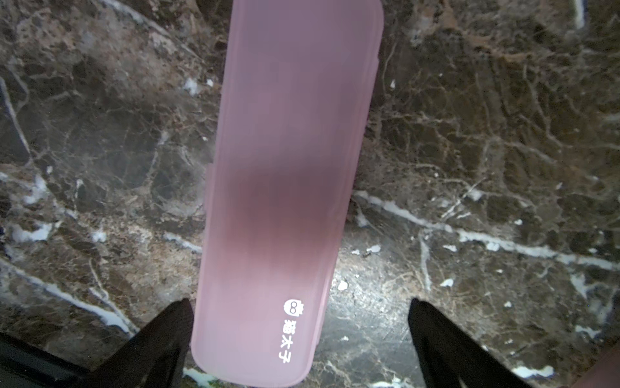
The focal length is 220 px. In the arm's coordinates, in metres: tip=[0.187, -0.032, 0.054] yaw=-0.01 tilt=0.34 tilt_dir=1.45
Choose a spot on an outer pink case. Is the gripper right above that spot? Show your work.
Outer pink case: at (302, 62)
Spot straight below the gripper: (303, 277)
Error right in the image ≈ 0.000 m
Error up in the image ≈ 0.106 m
Image right, in the arm's axes = (cos(yaw), sin(yaw)) = (cos(-0.01), sin(-0.01)) = (1.000, -0.010)
Image up, in the arm's axes = (-sin(yaw), cos(yaw)) = (0.010, 1.000)
Move = error right · image right + error up · image up = 0.000 · (1.000, -0.010) + 0.106 · (0.010, 1.000) = (0.001, 0.106) m
Goal = tip + move = (0.187, -0.032) + (0.001, 0.106) = (0.188, 0.074) m
Length of the move = √(0.001² + 0.106²) = 0.106 m
Lined up (within 0.02 m)? 0.106 ≥ 0.02, so no
